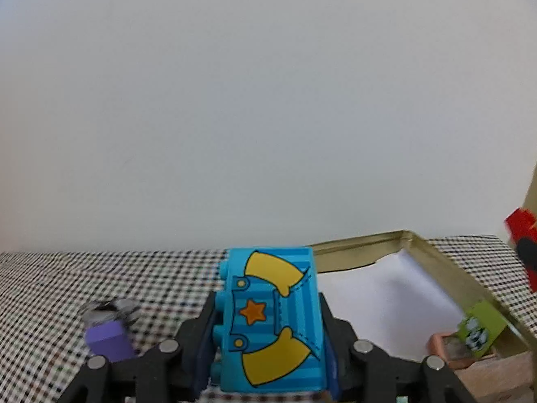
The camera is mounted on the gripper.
Tell me how wide the blue toy brick is. Measure in cm. 3.9 cm
I'm wondering how far the blue toy brick at pixel (x=272, y=316) is from the gold-rimmed tray at pixel (x=464, y=279). Measure in cm. 24.3 cm
So how far away from us is the blue toy brick in this picture (cm)? 9.4 cm
Is the gold-rimmed tray or the purple block the nearer one? the purple block
